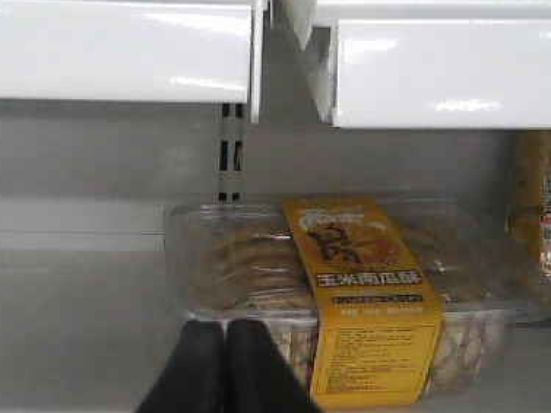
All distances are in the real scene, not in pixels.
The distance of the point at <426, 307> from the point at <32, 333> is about 29 cm.
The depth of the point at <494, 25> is 19 cm.
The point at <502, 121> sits 20 cm from the camera.
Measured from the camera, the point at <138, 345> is 53 cm away.
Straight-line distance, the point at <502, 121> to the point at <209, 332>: 12 cm.
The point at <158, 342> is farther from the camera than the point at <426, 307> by 10 cm.
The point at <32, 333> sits 53 cm from the camera.
